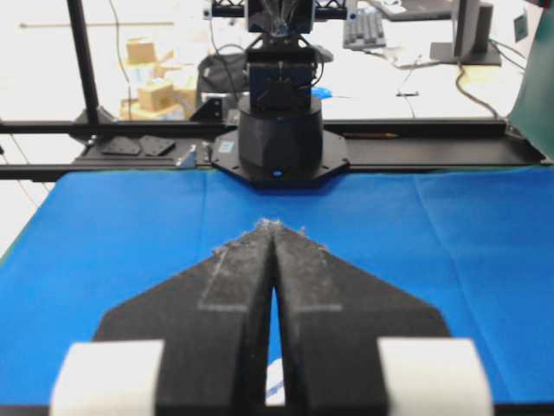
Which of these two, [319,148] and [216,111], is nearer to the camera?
[319,148]

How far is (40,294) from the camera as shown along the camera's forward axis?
1.867 ft

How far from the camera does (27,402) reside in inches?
17.89

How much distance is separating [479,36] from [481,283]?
3.753ft

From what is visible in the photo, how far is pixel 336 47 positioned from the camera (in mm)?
1588

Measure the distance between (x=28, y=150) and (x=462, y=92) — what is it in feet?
2.968

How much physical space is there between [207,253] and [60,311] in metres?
0.165

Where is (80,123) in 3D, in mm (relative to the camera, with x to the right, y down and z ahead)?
(-319, -154, 931)

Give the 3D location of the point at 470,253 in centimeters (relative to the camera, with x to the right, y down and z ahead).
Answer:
(22.1, 4.1, 63.2)

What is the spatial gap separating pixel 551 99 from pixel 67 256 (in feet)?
2.338

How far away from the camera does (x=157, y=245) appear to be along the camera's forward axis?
643mm

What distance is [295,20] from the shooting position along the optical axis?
66.8 cm

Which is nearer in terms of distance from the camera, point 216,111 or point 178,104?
point 216,111

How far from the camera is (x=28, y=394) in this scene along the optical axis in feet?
1.512

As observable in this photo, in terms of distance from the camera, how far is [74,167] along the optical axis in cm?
81.7

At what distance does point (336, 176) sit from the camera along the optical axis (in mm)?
785

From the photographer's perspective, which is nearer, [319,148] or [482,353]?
[482,353]

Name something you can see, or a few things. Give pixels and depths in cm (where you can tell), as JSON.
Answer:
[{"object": "table", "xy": [485, 261], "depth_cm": 62.0}, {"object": "monitor stand", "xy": [472, 35], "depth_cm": 149.0}, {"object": "keyboard", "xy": [365, 29]}]
